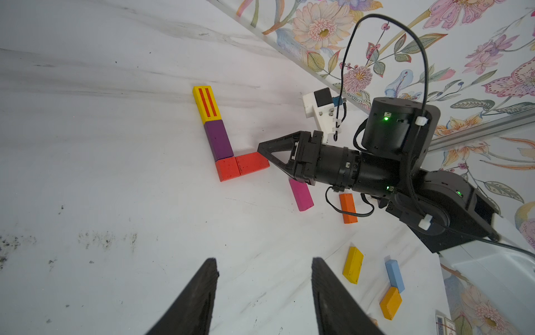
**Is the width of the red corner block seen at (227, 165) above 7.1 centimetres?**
No.

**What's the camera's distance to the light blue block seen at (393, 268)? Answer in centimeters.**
Roughly 43.8 centimetres.

